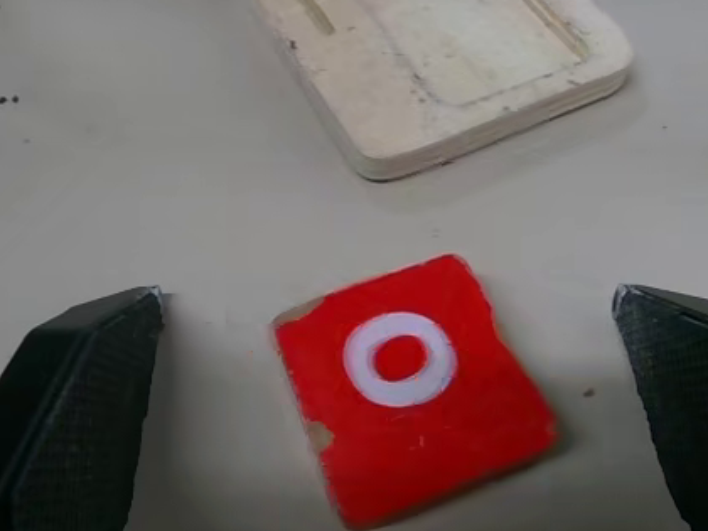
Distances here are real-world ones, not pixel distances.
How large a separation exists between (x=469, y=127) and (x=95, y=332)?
70 millimetres

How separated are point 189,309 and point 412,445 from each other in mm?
39

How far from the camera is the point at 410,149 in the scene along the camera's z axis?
11.1 centimetres

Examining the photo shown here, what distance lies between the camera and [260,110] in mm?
119

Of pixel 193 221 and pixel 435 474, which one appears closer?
pixel 435 474

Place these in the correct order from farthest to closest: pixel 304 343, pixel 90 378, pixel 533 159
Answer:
1. pixel 533 159
2. pixel 304 343
3. pixel 90 378

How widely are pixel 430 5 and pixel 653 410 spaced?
0.086 meters

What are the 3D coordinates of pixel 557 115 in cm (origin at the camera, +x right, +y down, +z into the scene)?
(3.7, -2.7, 12.2)

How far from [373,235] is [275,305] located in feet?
0.064

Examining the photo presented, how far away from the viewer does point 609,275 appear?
0.106 meters

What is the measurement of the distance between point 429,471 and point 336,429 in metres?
0.013

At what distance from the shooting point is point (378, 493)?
8.4 centimetres

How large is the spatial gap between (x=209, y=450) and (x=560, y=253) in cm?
6.1

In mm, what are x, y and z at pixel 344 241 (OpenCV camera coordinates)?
(-1, -4, 107)

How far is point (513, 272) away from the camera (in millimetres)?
105

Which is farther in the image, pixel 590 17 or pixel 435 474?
pixel 590 17

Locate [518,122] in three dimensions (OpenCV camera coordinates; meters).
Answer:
(0.029, -0.025, 0.118)

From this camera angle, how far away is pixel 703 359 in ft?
0.263

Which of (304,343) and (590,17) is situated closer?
(304,343)

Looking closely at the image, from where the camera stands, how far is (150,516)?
3.38 inches

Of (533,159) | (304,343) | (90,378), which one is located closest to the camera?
(90,378)

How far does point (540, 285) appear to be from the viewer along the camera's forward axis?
0.342 ft

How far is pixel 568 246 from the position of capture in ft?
0.353
